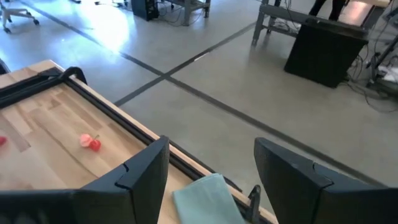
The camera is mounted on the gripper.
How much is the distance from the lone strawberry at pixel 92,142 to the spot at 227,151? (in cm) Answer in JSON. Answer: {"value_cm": 119}
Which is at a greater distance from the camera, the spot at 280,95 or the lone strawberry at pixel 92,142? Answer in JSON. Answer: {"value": "spot at 280,95"}
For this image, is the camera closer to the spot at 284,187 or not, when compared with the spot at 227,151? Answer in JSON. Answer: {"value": true}
